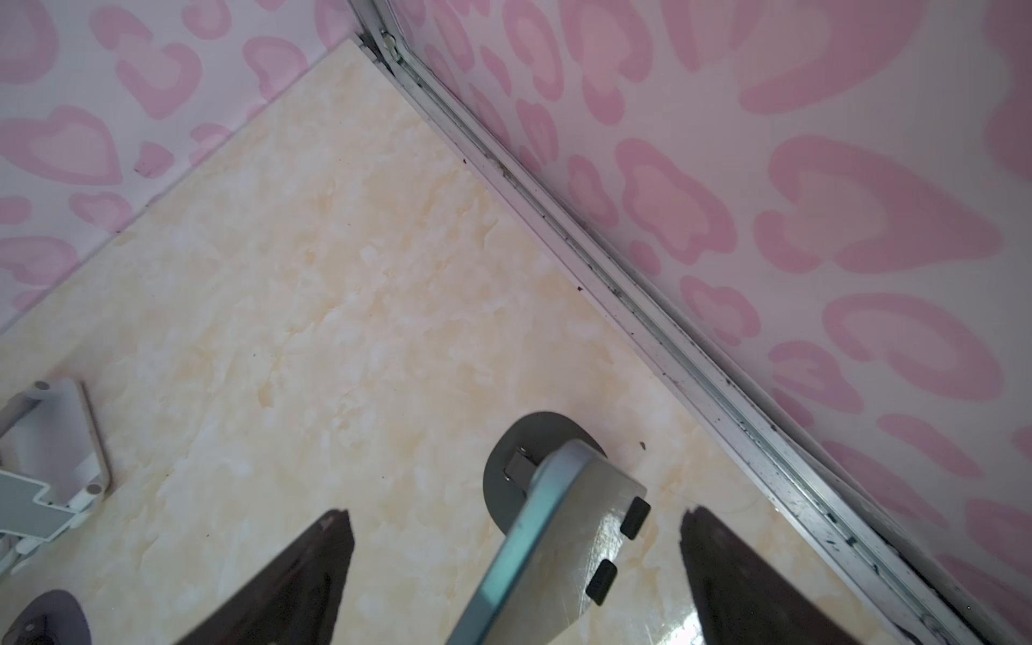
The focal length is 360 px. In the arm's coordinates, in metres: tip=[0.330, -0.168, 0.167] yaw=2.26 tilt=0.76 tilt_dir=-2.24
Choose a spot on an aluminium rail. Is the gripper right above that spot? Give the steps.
Aluminium rail: at (643, 312)
Going straight down, the gripper lands at: (508, 530)
Gap right in the image ≈ 0.076 m
Gap up in the image ≈ 0.114 m
Image right, in the arm's axes = (cos(yaw), sin(yaw)) = (cos(2.26), sin(2.26)) = (-0.636, 0.772)
Image up, in the arm's axes = (-sin(yaw), cos(yaw)) = (-0.772, -0.636)
Move = gap right × image right + gap up × image up = 0.076 × (-0.636, 0.772) + 0.114 × (-0.772, -0.636) = (-0.136, -0.014) m
New position = tip + move = (0.330, -0.168) + (-0.136, -0.014) = (0.194, -0.182) m
Length of the move = √((-0.136)² + (-0.014)²) = 0.137 m
Lined up (within 0.02 m)? 0.137 ≥ 0.02, so no
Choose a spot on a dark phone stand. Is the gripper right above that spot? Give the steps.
Dark phone stand: at (503, 480)
Going straight down, the gripper lands at: (508, 530)
Gap right in the image ≈ -0.034 m
Gap up in the image ≈ -0.006 m (measured parallel to the ground, though from here the point appears above the landing spot)
Image right, in the arm's axes = (cos(yaw), sin(yaw)) = (cos(2.26), sin(2.26)) = (-0.636, 0.772)
Image up, in the arm's axes = (-sin(yaw), cos(yaw)) = (-0.772, -0.636)
Move = gap right × image right + gap up × image up = -0.034 × (-0.636, 0.772) + (-0.006) × (-0.772, -0.636) = (0.026, -0.022) m
New position = tip + move = (0.330, -0.168) + (0.026, -0.022) = (0.356, -0.190) m
Length of the move = √(0.026² + (-0.022)²) = 0.034 m
Lined up (within 0.02 m)? 0.034 ≥ 0.02, so no
